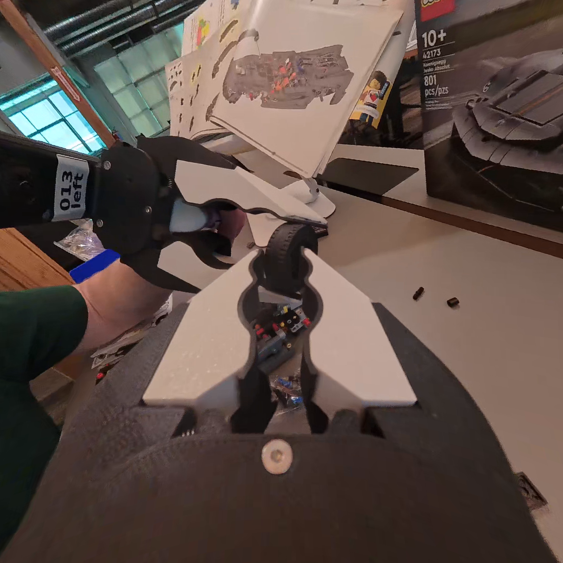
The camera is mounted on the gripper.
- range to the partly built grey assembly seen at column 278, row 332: 286 millimeters
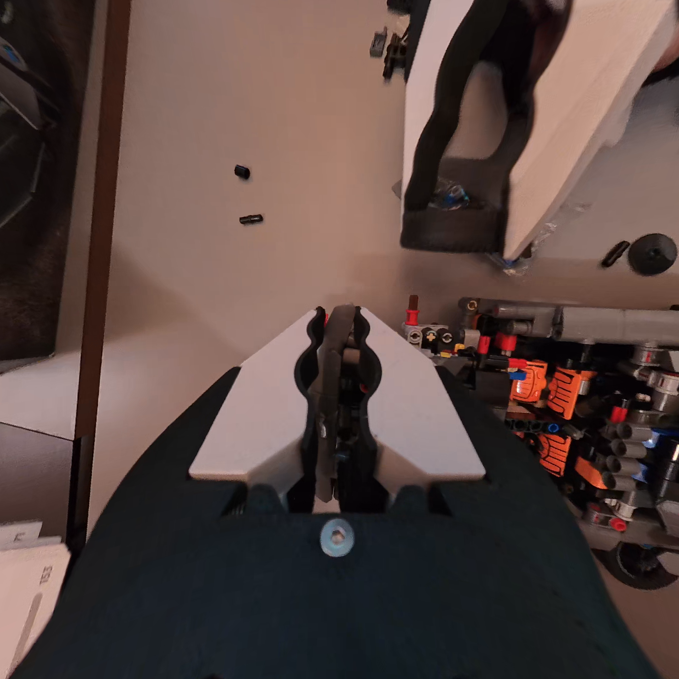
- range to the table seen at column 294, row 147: 202 millimeters
